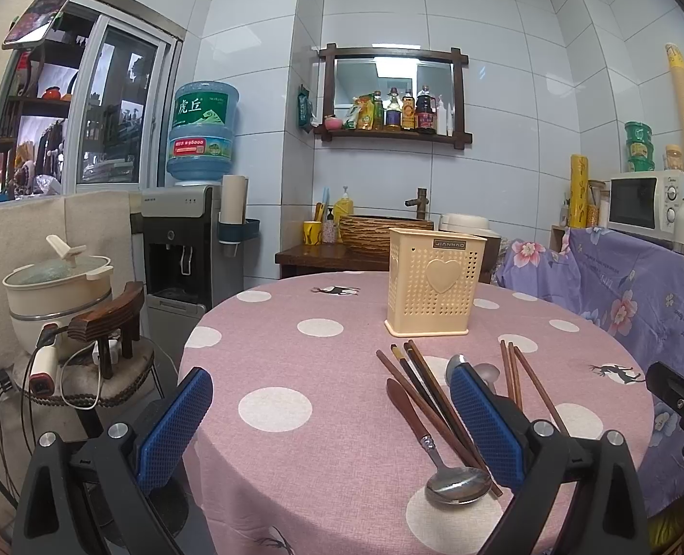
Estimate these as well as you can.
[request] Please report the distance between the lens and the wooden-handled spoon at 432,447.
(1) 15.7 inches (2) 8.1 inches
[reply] (2)
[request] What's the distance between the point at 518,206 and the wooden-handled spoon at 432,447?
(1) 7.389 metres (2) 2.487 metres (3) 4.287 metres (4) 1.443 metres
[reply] (4)
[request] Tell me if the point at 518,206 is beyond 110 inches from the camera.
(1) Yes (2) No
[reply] (2)
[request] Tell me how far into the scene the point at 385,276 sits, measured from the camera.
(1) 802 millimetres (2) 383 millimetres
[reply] (1)
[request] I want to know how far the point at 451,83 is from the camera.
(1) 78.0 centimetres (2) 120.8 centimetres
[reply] (2)
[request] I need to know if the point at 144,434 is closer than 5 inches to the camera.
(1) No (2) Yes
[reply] (2)
